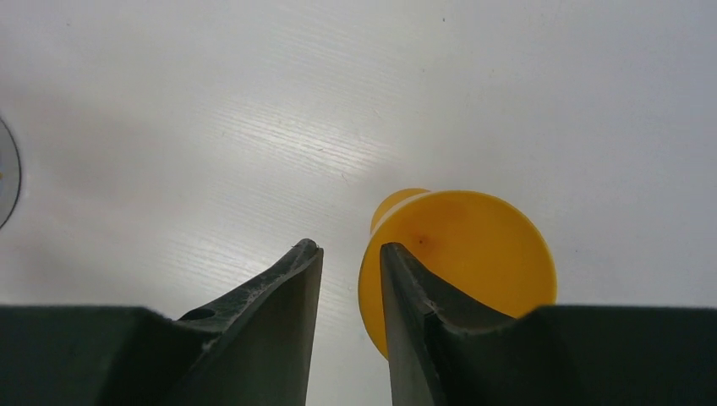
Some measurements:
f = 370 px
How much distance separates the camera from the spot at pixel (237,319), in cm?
6.7 centimetres.
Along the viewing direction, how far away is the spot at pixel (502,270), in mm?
157 millimetres.
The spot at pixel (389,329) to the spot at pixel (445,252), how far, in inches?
1.9 inches.
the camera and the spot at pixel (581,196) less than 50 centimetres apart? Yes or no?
Yes.
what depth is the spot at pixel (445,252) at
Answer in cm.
15.8 centimetres.
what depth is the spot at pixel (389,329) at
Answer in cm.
12.3 centimetres.
